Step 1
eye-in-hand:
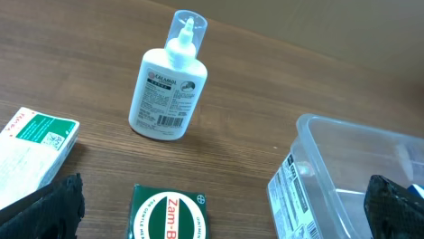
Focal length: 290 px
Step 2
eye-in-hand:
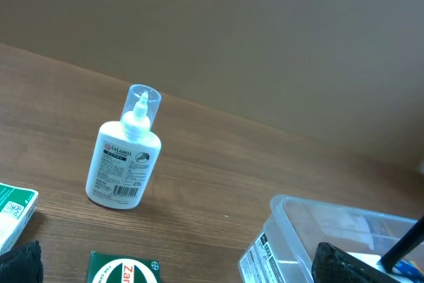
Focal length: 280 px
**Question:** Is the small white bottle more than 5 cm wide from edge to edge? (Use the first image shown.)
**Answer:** Yes

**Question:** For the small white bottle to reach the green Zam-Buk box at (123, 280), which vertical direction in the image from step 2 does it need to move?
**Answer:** Down

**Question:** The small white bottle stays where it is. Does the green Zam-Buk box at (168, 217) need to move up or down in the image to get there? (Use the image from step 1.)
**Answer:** Up

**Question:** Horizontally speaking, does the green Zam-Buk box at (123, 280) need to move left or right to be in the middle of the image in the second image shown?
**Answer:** Right

